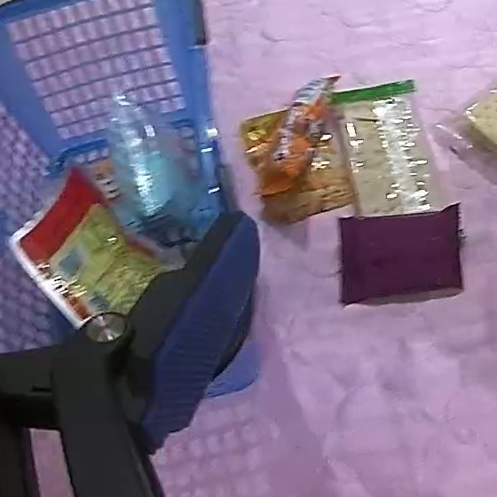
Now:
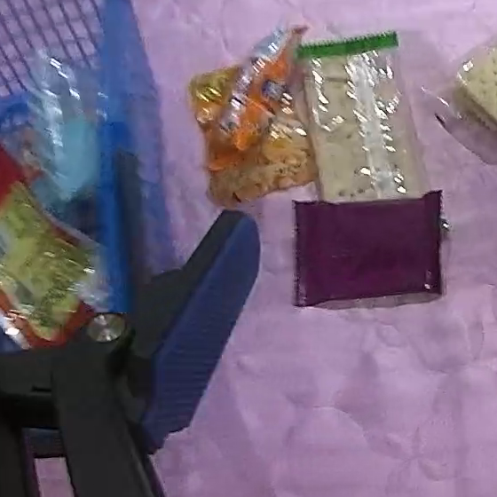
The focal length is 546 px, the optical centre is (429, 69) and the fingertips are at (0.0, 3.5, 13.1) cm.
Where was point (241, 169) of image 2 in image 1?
[290, 194]
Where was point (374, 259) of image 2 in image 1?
[405, 263]
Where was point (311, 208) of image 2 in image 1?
[351, 223]
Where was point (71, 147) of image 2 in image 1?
[153, 174]
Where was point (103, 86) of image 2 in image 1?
[183, 123]
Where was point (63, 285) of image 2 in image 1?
[137, 292]
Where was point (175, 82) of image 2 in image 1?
[226, 125]
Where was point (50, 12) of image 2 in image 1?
[115, 63]
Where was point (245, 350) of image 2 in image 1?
[298, 341]
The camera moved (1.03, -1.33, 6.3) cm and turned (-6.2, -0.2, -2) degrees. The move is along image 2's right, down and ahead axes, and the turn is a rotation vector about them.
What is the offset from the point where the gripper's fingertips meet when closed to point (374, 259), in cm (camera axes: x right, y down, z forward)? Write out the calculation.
In image 1: (405, 263)
Lens distortion: small
Without the rotation = (405, 263) rotated by (6.2, 0.2, 2) degrees = (402, 198)
Shift in y = 198 - 259 = -61 px
Pixels from centre = 198 - 69 = 129 px
Depth = (focal length · move down - pixels from centre · move ahead) / shift = (546 · (-1.33) - 129 · 6.3) / (-61) = (-726.18 - 812.7) / (-61) = -1538.88 / (-61) = 25.2 cm
Right of the camera ≈ -2.6 cm
Down from the camera ≈ 9.2 cm
From the fingertips = (right, down, depth) - fingertips = (-2.6, 9.2, 25.2) - (0.0, 3.5, 13.1) = (-2.6, 5.7, 12.1) cm
Between the fingers? no
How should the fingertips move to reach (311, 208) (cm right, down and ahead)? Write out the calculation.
In image 1: (351, 223)
Lens distortion: small
Without the rotation = (351, 223) rotated by (6.2, 0.2, 2) degrees = (351, 158)
Shift in y = 158 - 208 = -50 px
Pixels from centre = 158 - 69 = 89 px
Depth = (focal length · move down - pixels from centre · move ahead) / shift = (546 · (-1.33) - 89 · 6.3) / (-50) = (-726.18 - 560.7) / (-50) = -1286.88 / (-50) = 25.7 cm
Right of the camera ≈ -5.8 cm
Down from the camera ≈ 6.8 cm
From the fingertips = (right, down, depth) - fingertips = (-5.8, 6.8, 25.7) - (0.0, 3.5, 13.1) = (-5.8, 3.3, 12.6) cm
Between the fingers? no
